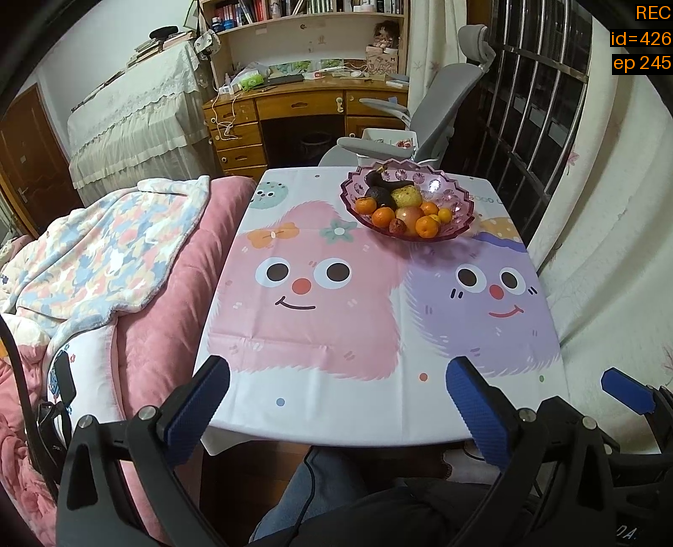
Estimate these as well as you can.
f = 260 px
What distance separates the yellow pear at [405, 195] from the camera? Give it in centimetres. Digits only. 49.4
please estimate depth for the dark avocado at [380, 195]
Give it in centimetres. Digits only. 48.4
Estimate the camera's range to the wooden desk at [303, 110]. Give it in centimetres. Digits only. 117.0
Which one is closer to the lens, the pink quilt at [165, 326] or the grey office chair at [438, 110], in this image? pink quilt
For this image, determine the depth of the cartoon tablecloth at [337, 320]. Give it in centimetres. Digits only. 41.3
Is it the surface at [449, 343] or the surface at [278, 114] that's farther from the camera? surface at [278, 114]
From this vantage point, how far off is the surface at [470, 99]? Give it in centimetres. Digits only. 78.0
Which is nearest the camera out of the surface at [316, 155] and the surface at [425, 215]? surface at [425, 215]
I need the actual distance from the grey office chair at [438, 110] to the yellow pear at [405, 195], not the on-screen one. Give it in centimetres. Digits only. 49.5
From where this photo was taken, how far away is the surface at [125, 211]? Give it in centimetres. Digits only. 84.4
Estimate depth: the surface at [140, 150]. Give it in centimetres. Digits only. 117.3
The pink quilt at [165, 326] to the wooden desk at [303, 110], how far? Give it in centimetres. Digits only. 125.1
